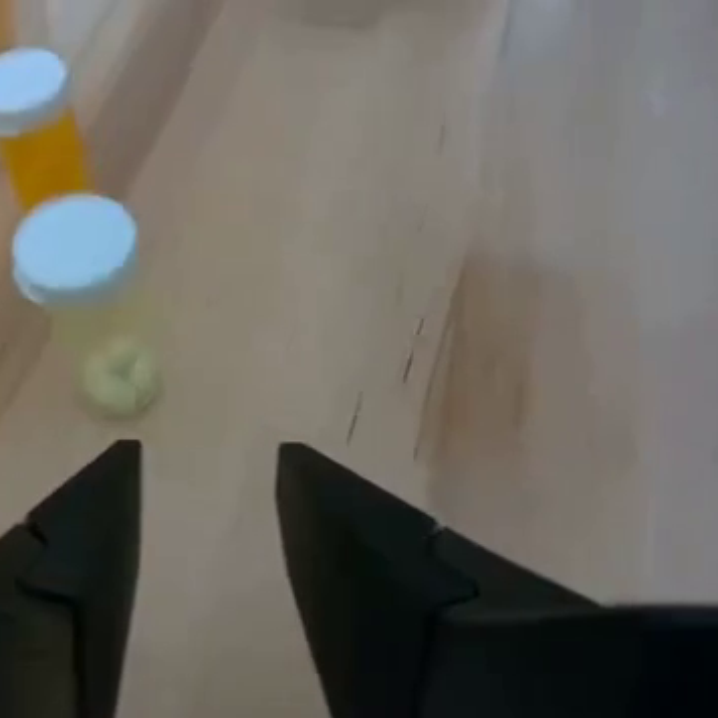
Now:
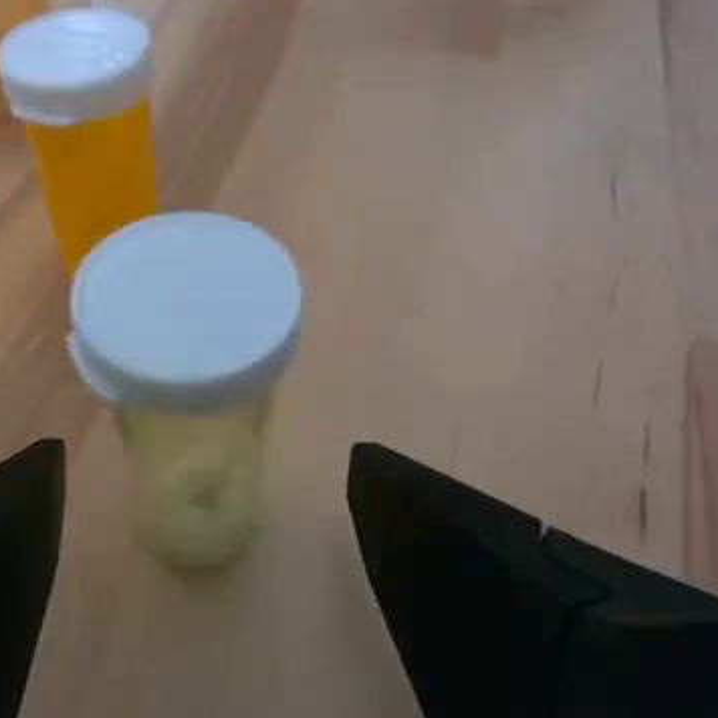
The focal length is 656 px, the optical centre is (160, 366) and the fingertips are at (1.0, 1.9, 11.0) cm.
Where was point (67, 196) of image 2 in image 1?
[21, 177]
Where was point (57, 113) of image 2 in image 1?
[8, 129]
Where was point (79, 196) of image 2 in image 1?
[28, 179]
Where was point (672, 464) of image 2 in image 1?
[433, 343]
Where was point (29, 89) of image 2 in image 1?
out of view
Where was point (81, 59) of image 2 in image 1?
[23, 91]
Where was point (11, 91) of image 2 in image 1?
out of view
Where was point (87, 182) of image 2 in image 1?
[33, 168]
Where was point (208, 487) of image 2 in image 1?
[123, 364]
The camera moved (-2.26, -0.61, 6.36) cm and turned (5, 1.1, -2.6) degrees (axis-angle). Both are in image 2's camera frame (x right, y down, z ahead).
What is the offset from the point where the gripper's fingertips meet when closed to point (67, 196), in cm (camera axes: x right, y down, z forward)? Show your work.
Same point in image 1: (21, 177)
Lens distortion: small
With the camera's turn undone = (21, 177) rotated by (-5, -1.1, 2.6) degrees = (18, 231)
Shift in x = 18 − 67 = -49 px
Pixels from centre = 18 − 160 = -142 px
Depth = (focal length × move right − pixels from centre × move ahead) ÷ shift = (656 × (-2.26) − (-142) × 6.36) ÷ (-49) = (-1482.56 − (-903.12)) ÷ (-49) = -579.44 ÷ (-49) = 11.8 cm
Right of the camera = (x − centre x) × depth ÷ focal length = (67 − 160) × 11.8 ÷ 656 = -1.7 cm
Down from the camera = (y − centre y) × depth ÷ focal length = (196 − 366) × 11.8 ÷ 656 = -3.1 cm
Offset = (right, down, depth) − fingertips = (-1.7, -3.1, 11.8) − (1.0, 1.9, 11.0) = (-2.7, -5.0, 0.8) cm
Between the fingers? no
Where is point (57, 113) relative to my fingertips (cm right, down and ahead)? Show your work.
Same point in image 1: (8, 129)
Lens distortion: small
With the camera's turn undone = (8, 129) rotated by (-5, -1.1, 2.6) degrees = (8, 184)
Shift in y = 184 − 113 = 71 px
Pixels from centre = 184 − 366 = -182 px
Depth = (focal length × move down − pixels from centre × move ahead) ÷ shift = (656 × (-0.61) − (-182) × 6.36) ÷ 71 = (-400.16 − (-1157.52)) ÷ 71 = 757.36 ÷ 71 = 10.7 cm
Right of the camera = (x − centre x) × depth ÷ focal length = (57 − 160) × 10.7 ÷ 656 = -1.7 cm
Down from the camera = (y − centre y) × depth ÷ focal length = (113 − 366) × 10.7 ÷ 656 = -4.1 cm
Offset = (right, down, depth) − fingertips = (-1.7, -4.1, 10.7) − (1.0, 1.9, 11.0) = (-2.7, -6.0, -0.3) cm
Between the fingers? no
